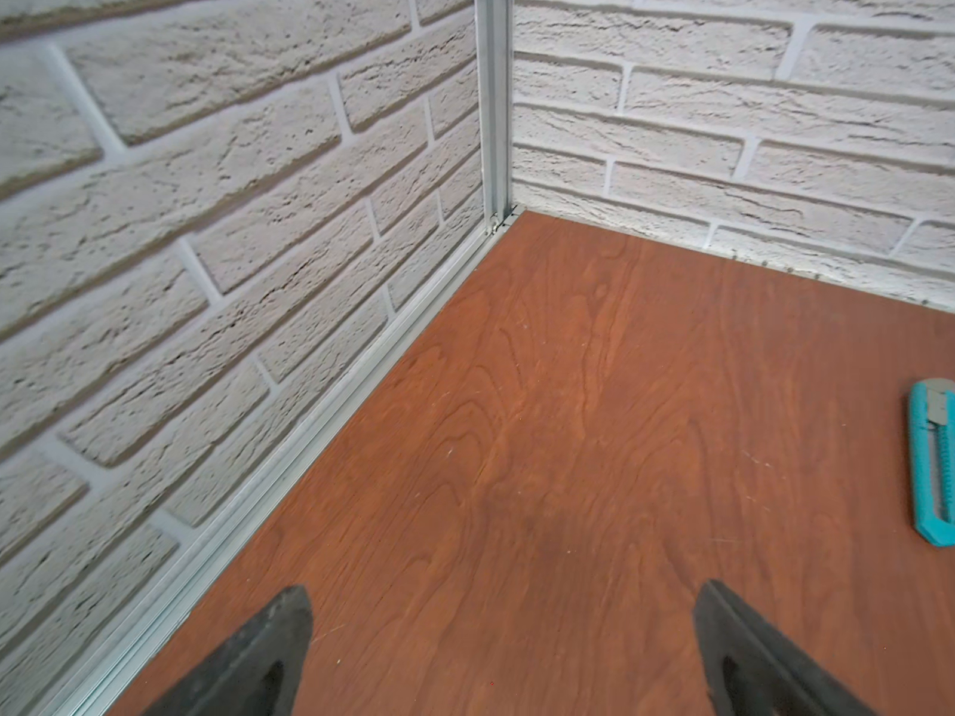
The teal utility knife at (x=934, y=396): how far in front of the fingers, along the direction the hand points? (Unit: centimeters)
~22.8 centimeters
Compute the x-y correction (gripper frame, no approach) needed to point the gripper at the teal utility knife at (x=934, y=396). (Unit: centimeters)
Right: 36.0 centimeters, then down: 8.3 centimeters
